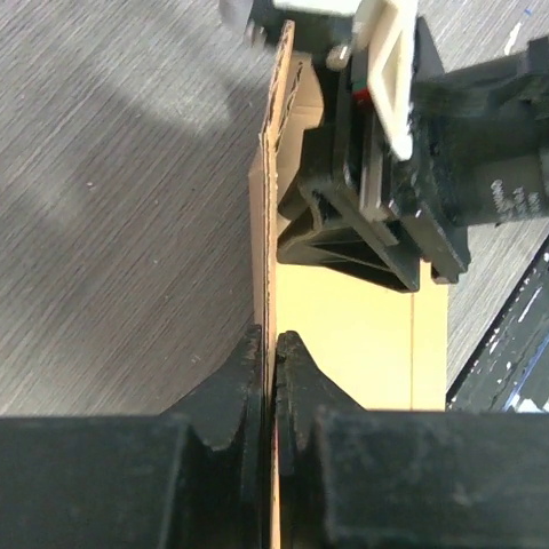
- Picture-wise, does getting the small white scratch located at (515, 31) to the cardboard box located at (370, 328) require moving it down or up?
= down
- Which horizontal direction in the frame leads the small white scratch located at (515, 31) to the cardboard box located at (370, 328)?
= left
